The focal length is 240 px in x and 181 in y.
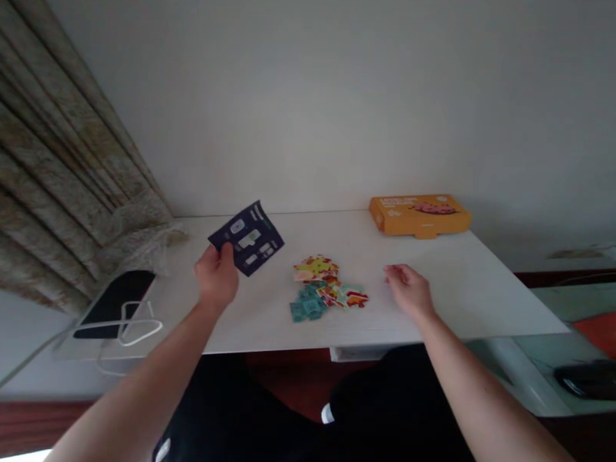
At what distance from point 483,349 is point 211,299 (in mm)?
782

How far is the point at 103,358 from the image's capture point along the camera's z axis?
0.389 m

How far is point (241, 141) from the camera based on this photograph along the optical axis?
595mm

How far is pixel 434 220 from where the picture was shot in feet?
2.088

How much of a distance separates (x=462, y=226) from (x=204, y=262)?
643 mm

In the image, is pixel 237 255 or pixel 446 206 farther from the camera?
pixel 446 206

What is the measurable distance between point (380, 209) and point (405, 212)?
0.209 feet

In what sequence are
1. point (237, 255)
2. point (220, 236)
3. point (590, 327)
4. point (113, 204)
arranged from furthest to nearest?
point (590, 327) → point (113, 204) → point (237, 255) → point (220, 236)

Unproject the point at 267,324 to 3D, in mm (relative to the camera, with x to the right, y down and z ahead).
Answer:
(-77, 233, 458)

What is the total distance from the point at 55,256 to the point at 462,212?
879 millimetres

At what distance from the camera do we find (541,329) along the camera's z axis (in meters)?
0.452

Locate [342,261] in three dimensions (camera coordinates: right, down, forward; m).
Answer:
(0.078, 0.094, 0.560)

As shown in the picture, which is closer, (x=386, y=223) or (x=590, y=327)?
(x=386, y=223)

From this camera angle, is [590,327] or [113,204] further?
[590,327]

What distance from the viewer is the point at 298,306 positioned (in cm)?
46.3

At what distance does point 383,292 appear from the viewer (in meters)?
0.508

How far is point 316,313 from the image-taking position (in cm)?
46.3

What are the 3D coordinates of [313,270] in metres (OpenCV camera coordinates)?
(0.010, 0.109, 0.502)

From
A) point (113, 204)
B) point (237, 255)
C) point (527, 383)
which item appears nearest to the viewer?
point (237, 255)

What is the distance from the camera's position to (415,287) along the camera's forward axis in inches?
17.81

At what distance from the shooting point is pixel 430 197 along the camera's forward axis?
0.695 m

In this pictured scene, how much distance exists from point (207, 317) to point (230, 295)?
5.1 centimetres

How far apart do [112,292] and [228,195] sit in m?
0.374
